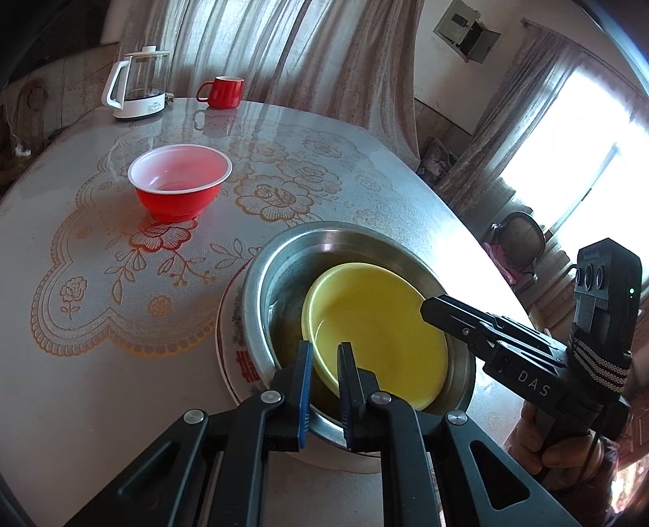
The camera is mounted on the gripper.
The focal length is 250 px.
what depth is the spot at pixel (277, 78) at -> 1241 mm
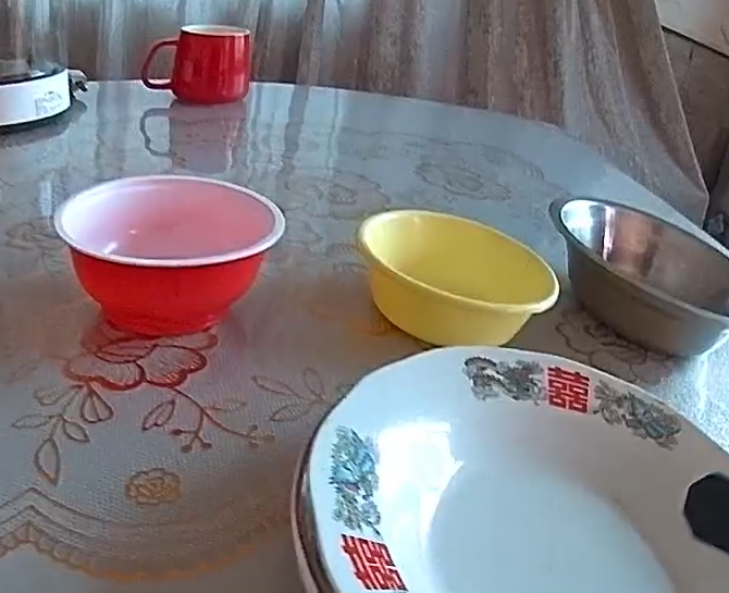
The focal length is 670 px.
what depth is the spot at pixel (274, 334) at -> 347 mm
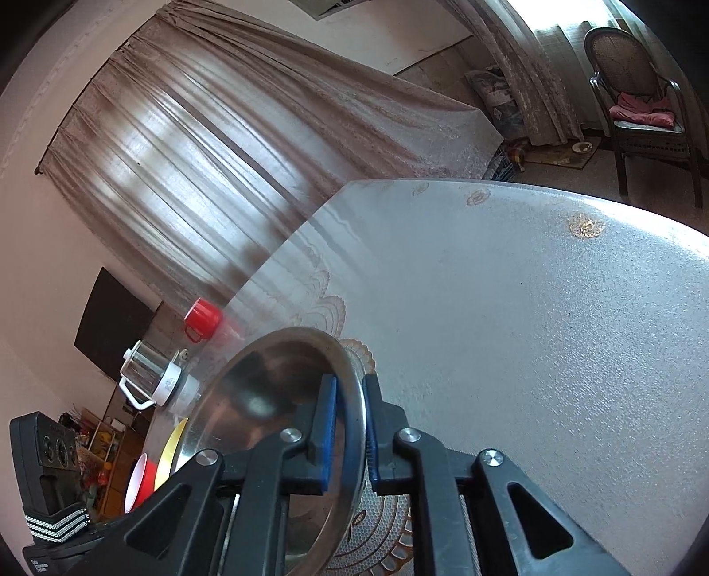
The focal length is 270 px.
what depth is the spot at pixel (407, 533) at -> 92 mm
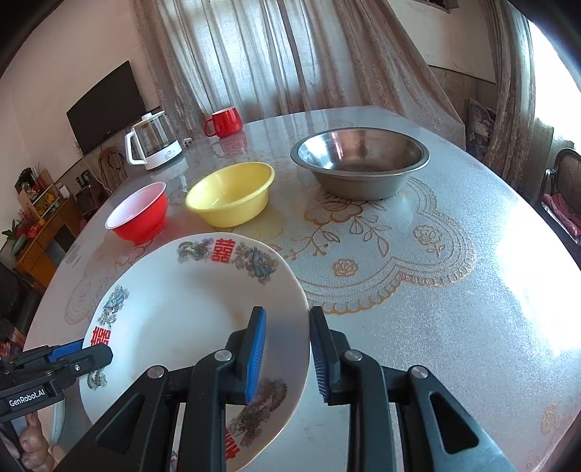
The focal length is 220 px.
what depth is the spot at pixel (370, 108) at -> 612 mm
